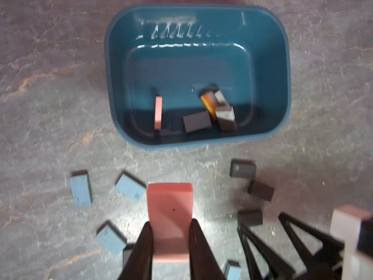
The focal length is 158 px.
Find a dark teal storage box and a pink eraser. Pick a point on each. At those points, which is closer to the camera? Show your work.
Dark teal storage box: pixel (113, 72), depth: about 19.3 cm
Pink eraser: pixel (169, 206), depth: about 8.6 cm
Comparison: 8.6 < 19.3
Closer to the camera: pink eraser
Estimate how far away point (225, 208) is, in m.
0.284
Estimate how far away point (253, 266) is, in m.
0.214
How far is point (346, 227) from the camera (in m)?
0.155
